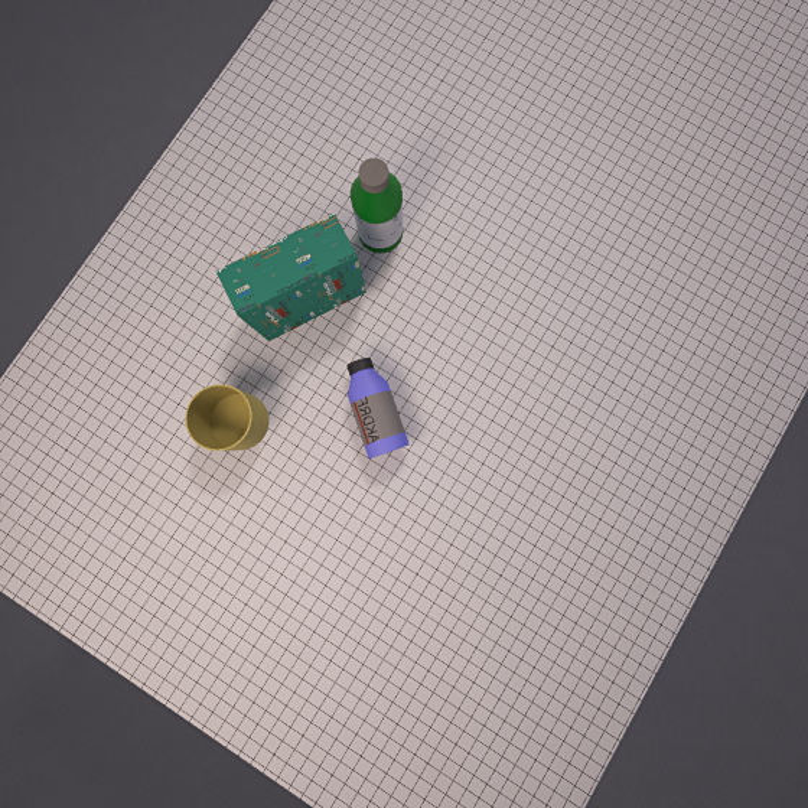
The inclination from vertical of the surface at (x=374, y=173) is 90 degrees.
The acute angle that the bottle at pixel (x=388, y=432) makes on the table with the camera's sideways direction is 71 degrees.
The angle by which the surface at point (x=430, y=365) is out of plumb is 90 degrees.
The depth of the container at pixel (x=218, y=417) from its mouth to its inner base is 0.057 m.
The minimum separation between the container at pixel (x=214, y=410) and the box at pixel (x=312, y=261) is 0.068 m.
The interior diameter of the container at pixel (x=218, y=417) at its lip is 0.068 m.
